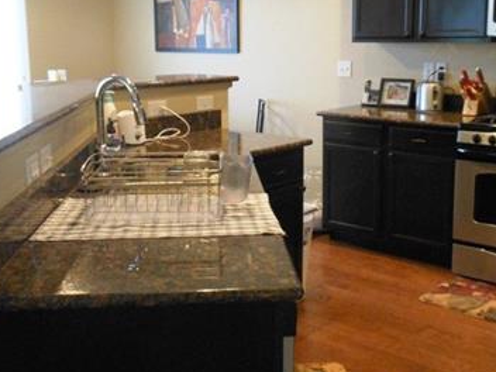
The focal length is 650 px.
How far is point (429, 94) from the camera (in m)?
4.322
